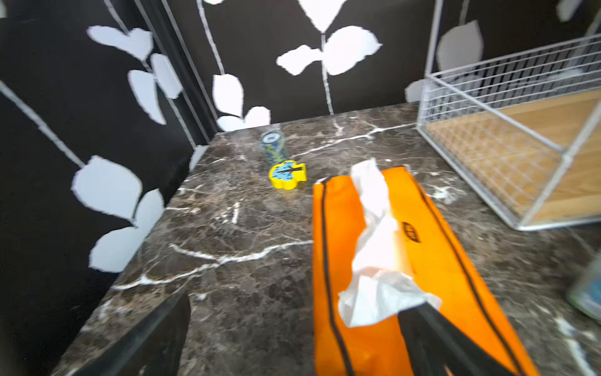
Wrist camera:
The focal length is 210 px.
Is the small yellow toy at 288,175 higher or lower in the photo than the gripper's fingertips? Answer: In the photo, the small yellow toy at 288,175 appears higher than the gripper's fingertips.
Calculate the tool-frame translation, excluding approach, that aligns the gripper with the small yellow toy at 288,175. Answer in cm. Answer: It's 1.0 centimetres left and 4.4 centimetres down.
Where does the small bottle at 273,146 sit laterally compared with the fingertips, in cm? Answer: Best guess: 3.3 centimetres left.
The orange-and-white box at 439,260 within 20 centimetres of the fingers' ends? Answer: yes
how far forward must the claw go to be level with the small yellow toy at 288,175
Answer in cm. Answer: The small yellow toy at 288,175: 21.8 centimetres.
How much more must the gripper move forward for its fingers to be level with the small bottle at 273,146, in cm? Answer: The small bottle at 273,146: 24.4 centimetres.
